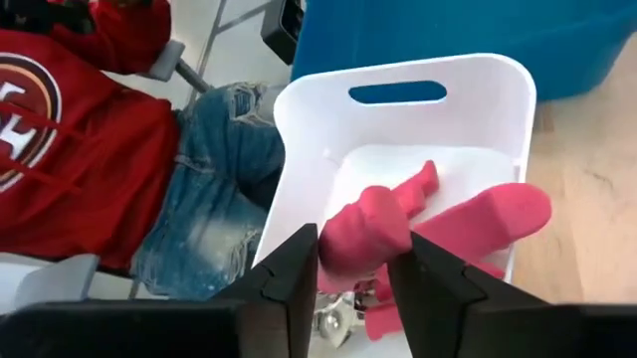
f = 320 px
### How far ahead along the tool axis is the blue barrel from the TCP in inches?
2.1 in.

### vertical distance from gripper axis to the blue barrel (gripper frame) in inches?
2.6 in up.

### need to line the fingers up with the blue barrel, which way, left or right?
Right.

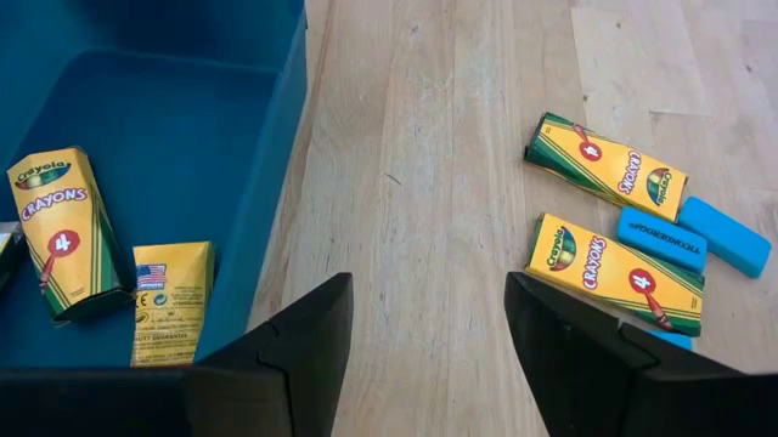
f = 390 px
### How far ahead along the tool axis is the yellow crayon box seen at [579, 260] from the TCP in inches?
4.1 in.

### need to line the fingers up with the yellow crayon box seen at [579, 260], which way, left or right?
Right.

